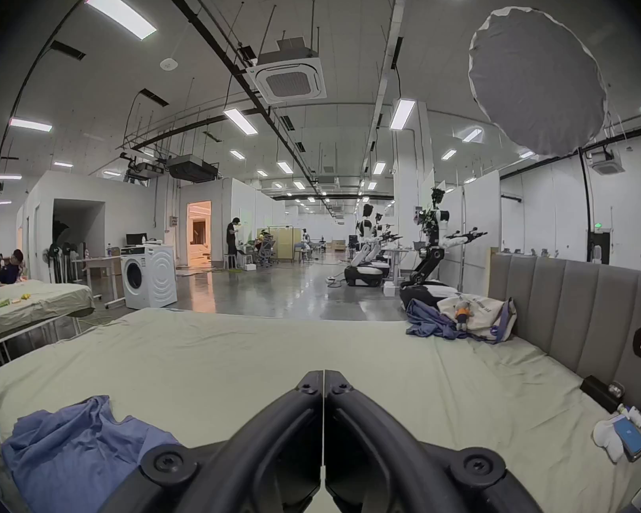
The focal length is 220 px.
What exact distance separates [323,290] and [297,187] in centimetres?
495.4

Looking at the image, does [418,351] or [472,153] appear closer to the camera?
[418,351]

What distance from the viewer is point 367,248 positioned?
4.19m

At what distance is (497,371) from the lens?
1.562ft

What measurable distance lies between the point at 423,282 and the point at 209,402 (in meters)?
2.58

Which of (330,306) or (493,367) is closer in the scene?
(493,367)

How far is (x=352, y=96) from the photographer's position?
527.7 centimetres

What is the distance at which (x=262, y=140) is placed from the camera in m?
6.57

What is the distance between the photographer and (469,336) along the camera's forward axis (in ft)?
2.47

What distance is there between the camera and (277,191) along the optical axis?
304.14 inches

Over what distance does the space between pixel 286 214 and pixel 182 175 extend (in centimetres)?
380.7

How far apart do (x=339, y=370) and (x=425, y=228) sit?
7.856 ft

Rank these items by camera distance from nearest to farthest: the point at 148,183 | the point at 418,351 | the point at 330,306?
the point at 418,351, the point at 330,306, the point at 148,183

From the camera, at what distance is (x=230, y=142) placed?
6487 mm

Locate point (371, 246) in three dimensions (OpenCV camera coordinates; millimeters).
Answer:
(973, -195, 4190)

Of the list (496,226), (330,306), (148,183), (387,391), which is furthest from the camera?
(148,183)

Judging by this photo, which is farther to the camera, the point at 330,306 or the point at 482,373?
the point at 330,306

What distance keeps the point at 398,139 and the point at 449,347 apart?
6577mm

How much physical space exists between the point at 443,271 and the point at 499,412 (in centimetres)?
395.8

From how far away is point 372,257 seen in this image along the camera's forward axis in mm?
4341

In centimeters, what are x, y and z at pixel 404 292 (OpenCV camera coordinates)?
(98.8, 41.8, 250.2)

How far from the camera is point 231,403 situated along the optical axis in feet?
1.37

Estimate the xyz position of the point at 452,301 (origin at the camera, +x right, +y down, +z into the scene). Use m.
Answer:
(0.618, 0.200, 0.922)
